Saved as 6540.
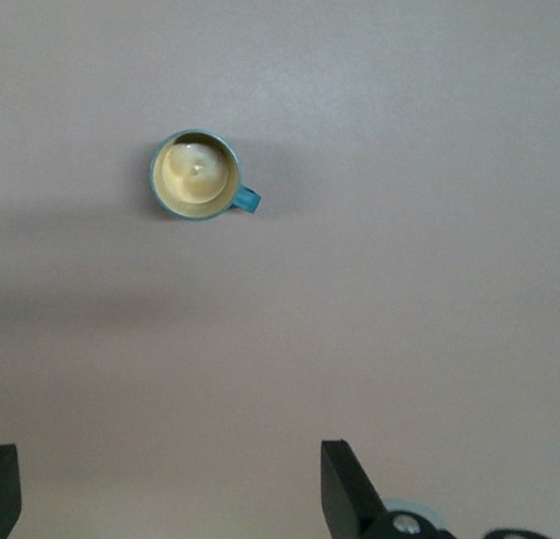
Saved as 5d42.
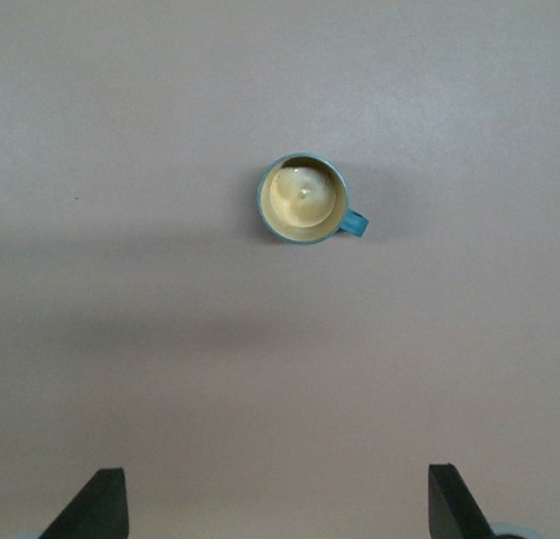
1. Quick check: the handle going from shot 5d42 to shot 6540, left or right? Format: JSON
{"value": "left"}
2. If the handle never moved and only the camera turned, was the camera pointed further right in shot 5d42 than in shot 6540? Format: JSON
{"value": "no"}
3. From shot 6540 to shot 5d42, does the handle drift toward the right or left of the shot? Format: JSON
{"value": "right"}
